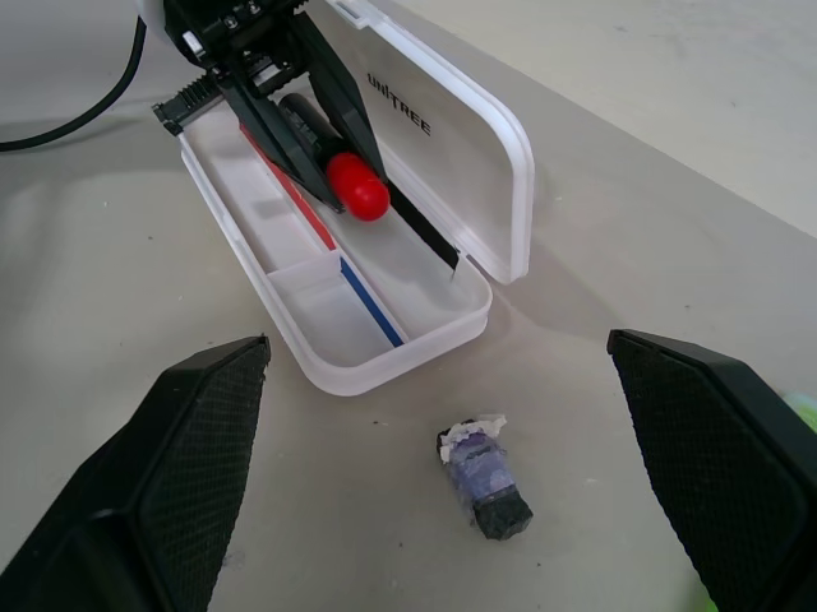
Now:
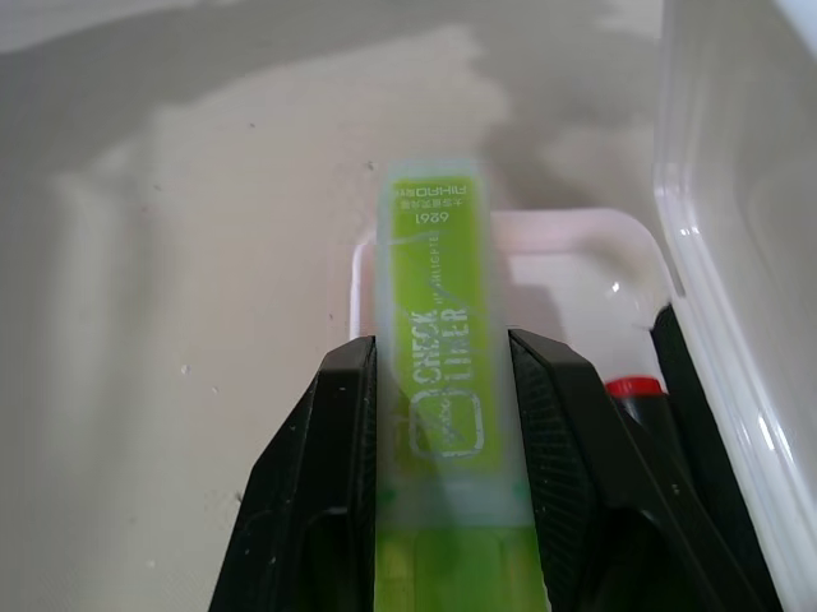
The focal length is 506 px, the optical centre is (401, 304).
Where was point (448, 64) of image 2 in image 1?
hidden
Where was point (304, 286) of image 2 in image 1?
[182, 194]
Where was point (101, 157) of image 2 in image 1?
[33, 163]
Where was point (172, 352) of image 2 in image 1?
[113, 234]
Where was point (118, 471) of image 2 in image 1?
[98, 282]
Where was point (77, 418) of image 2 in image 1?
[66, 269]
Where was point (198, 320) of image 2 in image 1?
[124, 219]
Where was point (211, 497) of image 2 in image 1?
[154, 280]
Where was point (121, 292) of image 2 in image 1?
[72, 217]
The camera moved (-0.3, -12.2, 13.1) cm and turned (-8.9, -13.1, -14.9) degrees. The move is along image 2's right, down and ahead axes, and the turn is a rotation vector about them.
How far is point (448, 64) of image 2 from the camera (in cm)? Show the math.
In image 1: hidden, so can't triangulate
Depth by eye: about 21.1 cm
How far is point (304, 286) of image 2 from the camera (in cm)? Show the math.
In image 1: (182, 194)
Lens distortion: small
Corrected for the turn = (182, 194) rotated by (8.9, 13.1, 14.9) degrees = (345, 80)
Disparity in y = 80 - 286 = -206 px
Pixels from centre = 80 - 304 = -224 px
Depth = (focal length * move down - pixels from centre * move ahead) / disparity = (506 * (-12.2) - (-224) * 13.1) / (-206) = (-6173.2 - (-2934.4)) / (-206) = -3238.8 / (-206) = 15.7 cm
